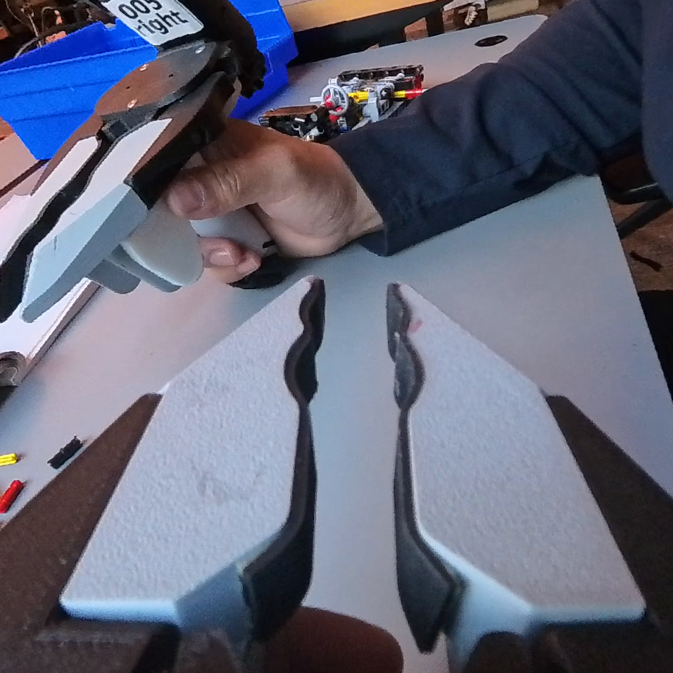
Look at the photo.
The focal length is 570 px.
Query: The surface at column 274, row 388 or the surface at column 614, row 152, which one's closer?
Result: the surface at column 274, row 388
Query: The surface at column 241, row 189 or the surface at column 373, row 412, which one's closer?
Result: the surface at column 373, row 412
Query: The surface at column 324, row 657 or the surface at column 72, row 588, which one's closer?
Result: the surface at column 72, row 588
